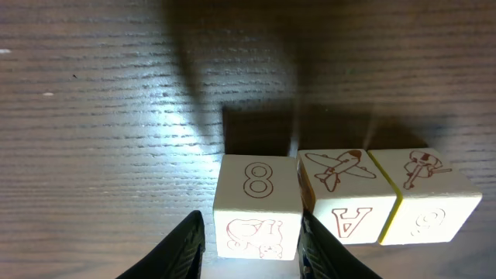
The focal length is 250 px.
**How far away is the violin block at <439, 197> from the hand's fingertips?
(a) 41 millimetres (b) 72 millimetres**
b

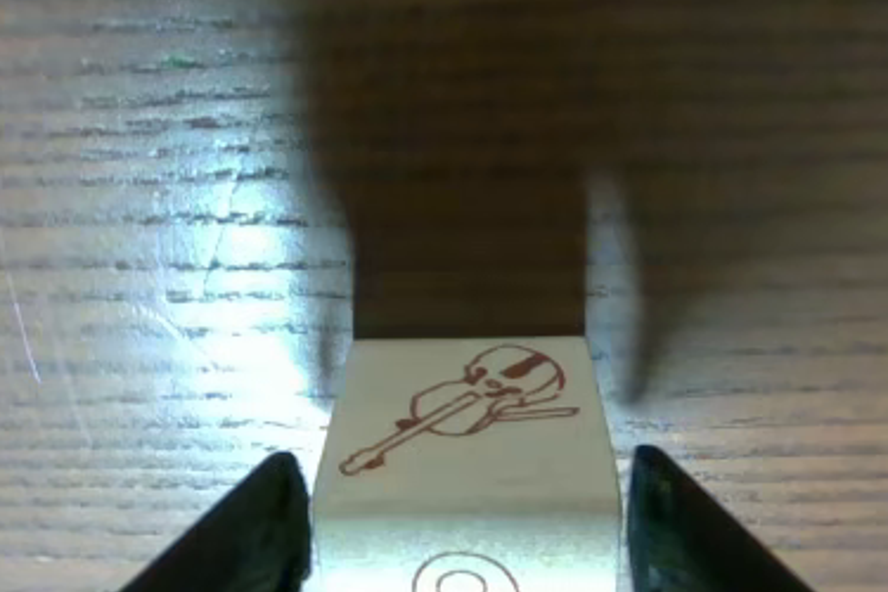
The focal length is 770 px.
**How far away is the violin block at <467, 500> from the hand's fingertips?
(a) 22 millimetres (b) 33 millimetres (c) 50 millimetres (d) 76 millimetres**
a

